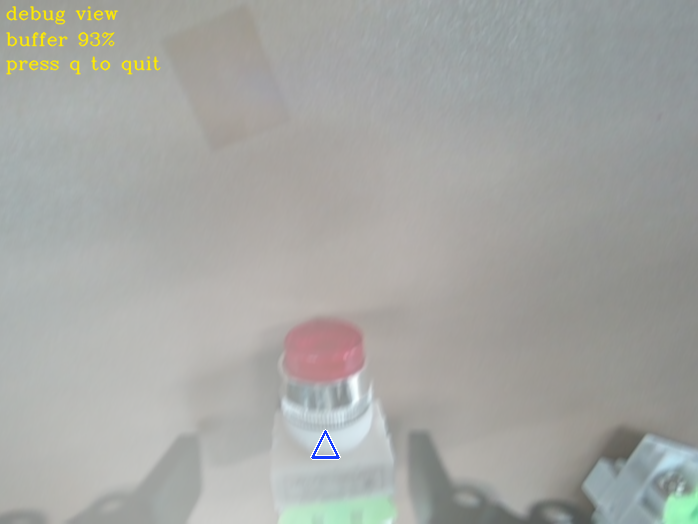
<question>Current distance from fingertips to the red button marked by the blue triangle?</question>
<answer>Roughly 3.5 cm</answer>
